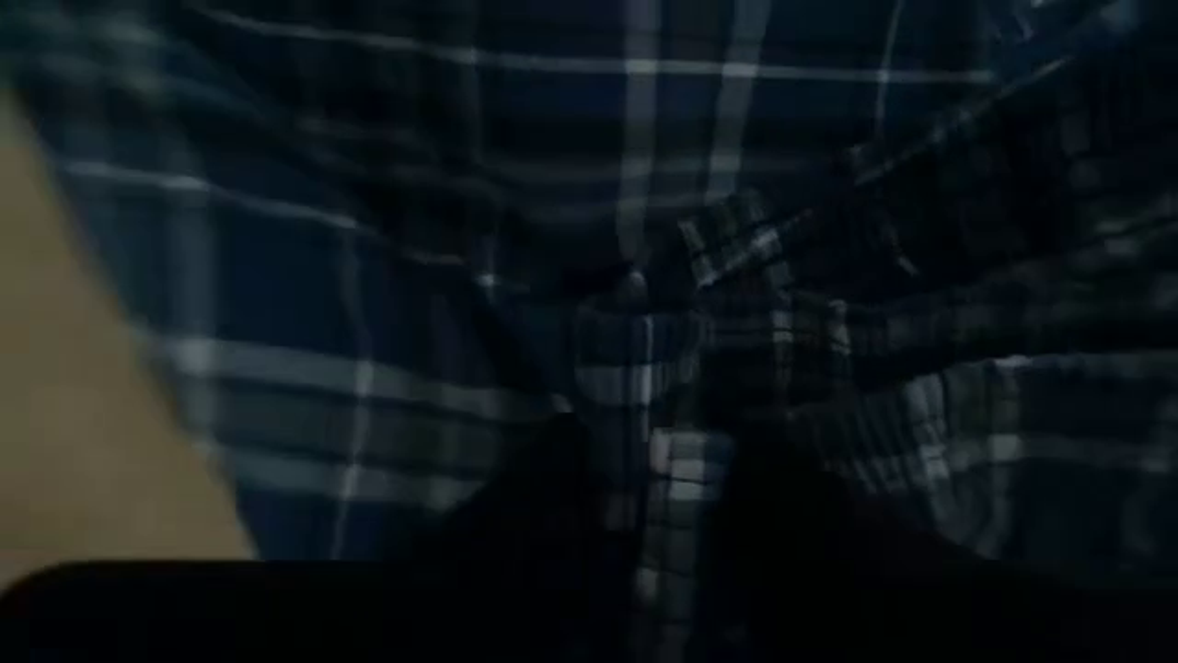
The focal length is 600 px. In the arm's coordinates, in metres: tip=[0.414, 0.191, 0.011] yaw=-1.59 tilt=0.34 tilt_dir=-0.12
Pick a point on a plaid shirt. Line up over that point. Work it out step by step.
Plaid shirt: at (672, 442)
Where the gripper would land: (651, 437)
Gap right in the image ≈ 0.003 m
Gap up in the image ≈ 0.000 m
Image right, in the arm's axes = (cos(yaw), sin(yaw)) = (cos(-1.59), sin(-1.59)) = (-0.019, -1.000)
Image up, in the arm's axes = (-sin(yaw), cos(yaw)) = (1.000, -0.019)
Move = gap right × image right + gap up × image up = 0.003 × (-0.019, -1.000) + 0.000 × (1.000, -0.019) = (0.000, -0.003) m
Target = tip + move = (0.414, 0.191) + (0.000, -0.003) = (0.414, 0.188) m
Length of the move = √(0.000² + (-0.003)²) = 0.003 m
Lined up already (within 0.02 m)? 0.003 < 0.02, so yes
